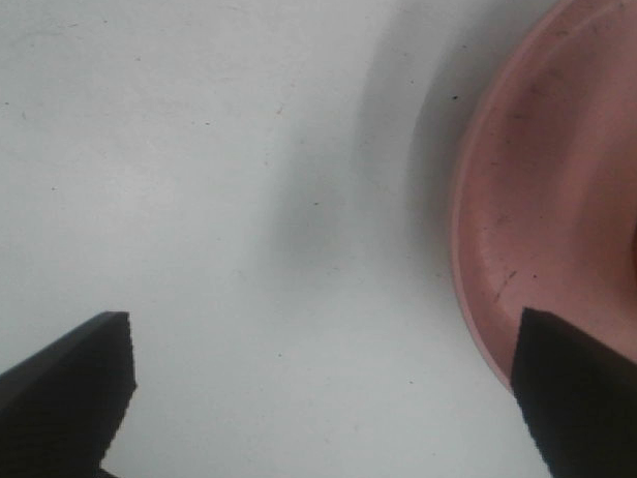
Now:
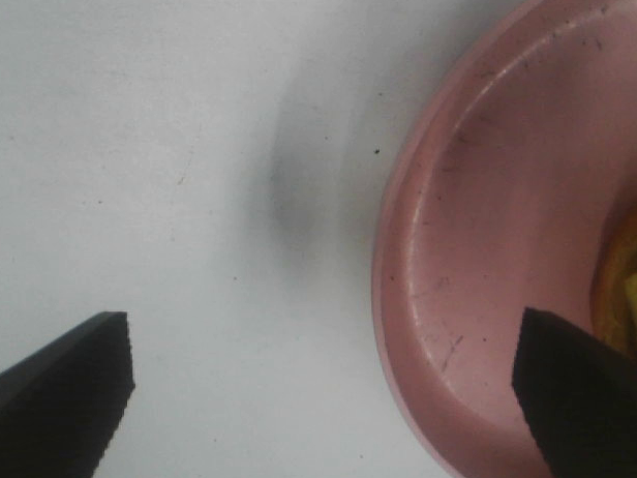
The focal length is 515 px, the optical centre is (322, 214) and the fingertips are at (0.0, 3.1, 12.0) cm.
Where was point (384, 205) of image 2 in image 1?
[458, 145]
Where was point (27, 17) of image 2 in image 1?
out of view
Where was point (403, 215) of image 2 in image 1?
[477, 155]
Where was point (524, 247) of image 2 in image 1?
[578, 192]
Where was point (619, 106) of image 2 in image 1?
out of view
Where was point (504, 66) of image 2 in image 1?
[575, 27]
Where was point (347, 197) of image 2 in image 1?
[424, 137]
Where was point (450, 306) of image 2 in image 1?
[507, 243]
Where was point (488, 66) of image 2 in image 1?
[563, 26]
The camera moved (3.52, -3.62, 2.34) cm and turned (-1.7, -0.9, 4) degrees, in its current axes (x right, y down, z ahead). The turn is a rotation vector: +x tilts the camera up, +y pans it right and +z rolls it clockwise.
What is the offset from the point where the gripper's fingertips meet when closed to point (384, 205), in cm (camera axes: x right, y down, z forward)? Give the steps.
Same point in image 1: (458, 145)
Lens distortion: small
Without the rotation = (458, 145) rotated by (1.7, 0.9, -4) degrees = (462, 119)
Shift in y = 119 - 205 = -86 px
Pixels from centre = 119 - 214 = -95 px
Depth = (focal length * move down - pixels from centre * move ahead) / shift = (515 * (-3.62) - (-95) * 2.34) / (-86) = (-1864.3 - (-222.3)) / (-86) = -1642 / (-86) = 19.1 cm
Right of the camera = (x - centre x) * depth / focal length = (384 - 322) * 19.1 / 515 = 2.3 cm
Down from the camera = (y - centre y) * depth / focal length = (205 - 214) * 19.1 / 515 = -0.3 cm
Offset = (right, down, depth) - fingertips = (2.3, -0.3, 19.1) - (0.0, 3.1, 12.0) = (2.3, -3.4, 7.1) cm
Is that point where the fingertips would close? no
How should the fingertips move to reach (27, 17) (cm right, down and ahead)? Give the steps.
Same point in image 1: out of view, so can't triangulate
Depth ~ 17.6 cm
Right of the camera = (x - centre x) * depth / focal length = (27 - 322) * 17.6 / 515 = -10.1 cm
Down from the camera = (y - centre y) * depth / focal length = (17 - 214) * 17.6 / 515 = -6.7 cm
Offset = (right, down, depth) - fingertips = (-10.1, -6.7, 17.6) - (0.0, 3.1, 12.0) = (-10.1, -9.8, 5.6) cm
Is that point where the fingertips would close? no
